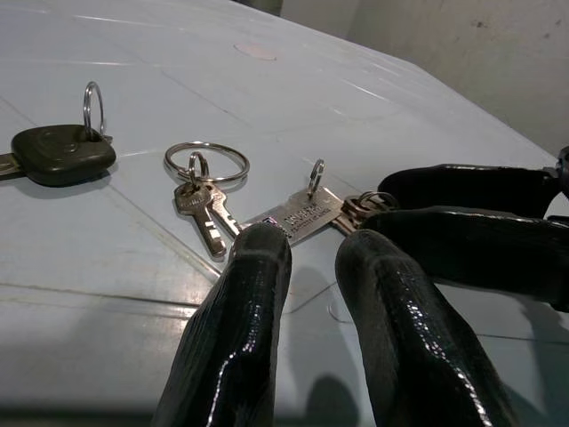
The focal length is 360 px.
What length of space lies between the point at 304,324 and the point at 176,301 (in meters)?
0.04

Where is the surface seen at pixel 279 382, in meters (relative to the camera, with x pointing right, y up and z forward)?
(-0.003, -0.048, 0.101)

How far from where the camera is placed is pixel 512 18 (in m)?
0.79

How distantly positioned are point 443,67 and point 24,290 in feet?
3.28

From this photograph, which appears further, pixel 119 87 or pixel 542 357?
pixel 119 87

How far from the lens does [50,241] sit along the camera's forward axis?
4.62 inches

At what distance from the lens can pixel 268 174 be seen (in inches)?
7.60

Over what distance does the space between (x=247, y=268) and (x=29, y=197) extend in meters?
0.10

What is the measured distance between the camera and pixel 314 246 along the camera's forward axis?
15.5 centimetres

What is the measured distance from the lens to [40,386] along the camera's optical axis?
84mm

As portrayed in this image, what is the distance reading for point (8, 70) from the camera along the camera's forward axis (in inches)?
7.70

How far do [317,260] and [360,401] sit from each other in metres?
0.06

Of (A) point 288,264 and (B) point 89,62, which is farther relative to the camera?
(B) point 89,62

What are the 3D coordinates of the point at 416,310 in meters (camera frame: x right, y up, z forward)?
(0.023, -0.017, 0.064)

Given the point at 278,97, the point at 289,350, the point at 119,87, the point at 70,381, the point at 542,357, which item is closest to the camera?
the point at 70,381

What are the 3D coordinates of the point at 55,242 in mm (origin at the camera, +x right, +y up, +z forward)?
(-77, -10, 118)

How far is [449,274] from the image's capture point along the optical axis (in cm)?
13.9

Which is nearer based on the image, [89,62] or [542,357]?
[542,357]

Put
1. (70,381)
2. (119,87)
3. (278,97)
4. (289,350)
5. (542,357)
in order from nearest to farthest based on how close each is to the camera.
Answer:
(70,381) < (289,350) < (542,357) < (119,87) < (278,97)

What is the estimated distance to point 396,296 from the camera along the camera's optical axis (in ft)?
0.22

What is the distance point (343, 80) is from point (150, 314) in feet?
1.29

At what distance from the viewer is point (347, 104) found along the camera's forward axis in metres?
0.35

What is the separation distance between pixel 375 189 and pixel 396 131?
141 mm
